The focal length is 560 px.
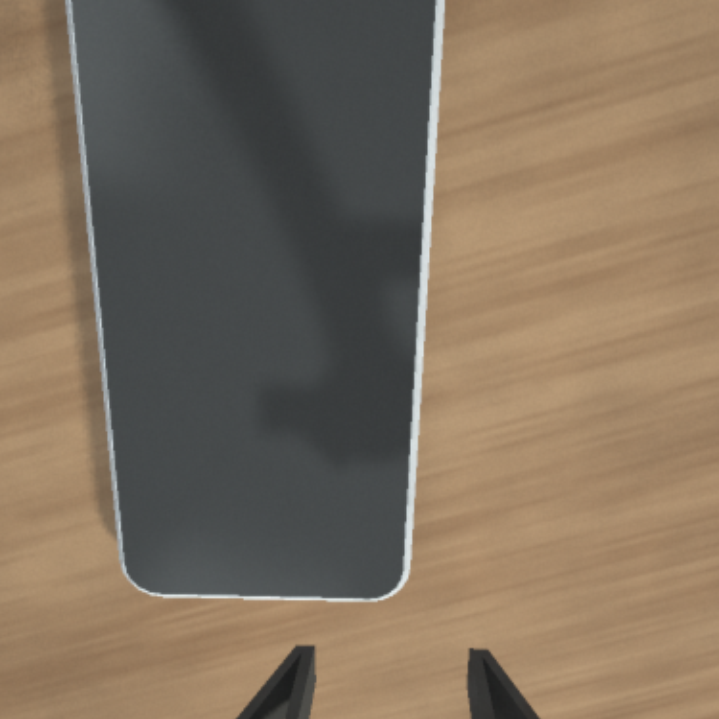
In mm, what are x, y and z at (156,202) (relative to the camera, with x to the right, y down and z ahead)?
(-44, -33, 130)

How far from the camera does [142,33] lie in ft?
0.41

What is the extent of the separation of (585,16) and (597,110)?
0.02 metres

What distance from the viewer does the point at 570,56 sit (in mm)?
129

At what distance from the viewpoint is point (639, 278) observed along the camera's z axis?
136 mm

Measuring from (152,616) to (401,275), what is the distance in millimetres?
118

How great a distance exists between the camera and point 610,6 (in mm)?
127

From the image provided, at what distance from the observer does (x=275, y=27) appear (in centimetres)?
12.3

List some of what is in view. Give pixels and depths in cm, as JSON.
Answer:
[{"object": "phone", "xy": [257, 223], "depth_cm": 12.9}]

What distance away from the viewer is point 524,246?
0.14 m

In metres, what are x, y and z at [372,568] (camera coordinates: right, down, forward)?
(0.004, 0.056, 0.143)

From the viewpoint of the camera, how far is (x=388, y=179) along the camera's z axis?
127 millimetres

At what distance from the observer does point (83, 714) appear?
0.16 m

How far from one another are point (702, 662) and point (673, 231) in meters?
0.13
